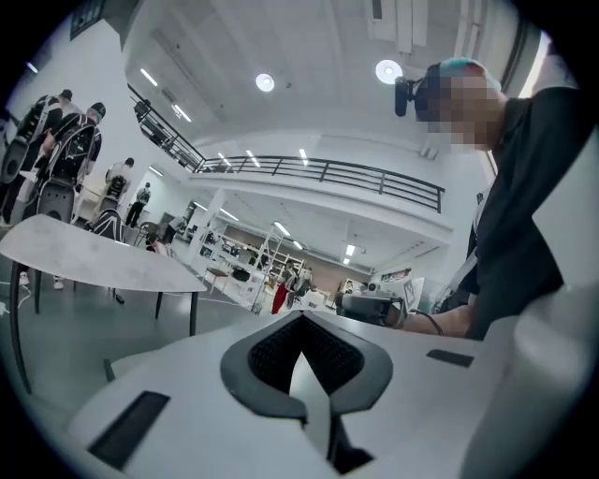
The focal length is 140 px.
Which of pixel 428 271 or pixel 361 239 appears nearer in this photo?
pixel 428 271

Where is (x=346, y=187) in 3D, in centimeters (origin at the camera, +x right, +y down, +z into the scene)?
(90.2, -100.6, 248.6)

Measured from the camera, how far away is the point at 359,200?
238.5 cm

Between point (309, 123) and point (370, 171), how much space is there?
249.4 cm

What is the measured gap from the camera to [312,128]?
3.592m

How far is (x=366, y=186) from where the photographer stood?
105.12 inches

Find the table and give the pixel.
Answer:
(84, 253)

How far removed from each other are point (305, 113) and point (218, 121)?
423.6 centimetres

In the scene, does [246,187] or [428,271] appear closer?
[428,271]

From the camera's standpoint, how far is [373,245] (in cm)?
403.6

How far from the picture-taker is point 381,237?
334.6cm

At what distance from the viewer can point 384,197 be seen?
2222 millimetres

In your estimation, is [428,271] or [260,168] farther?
[260,168]

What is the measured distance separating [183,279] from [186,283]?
0.236ft

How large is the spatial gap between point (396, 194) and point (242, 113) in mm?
5856

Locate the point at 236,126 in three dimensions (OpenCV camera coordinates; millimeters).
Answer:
(-2582, -4746, 4632)

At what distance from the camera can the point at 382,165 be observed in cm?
279.1

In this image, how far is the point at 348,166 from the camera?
2857 mm
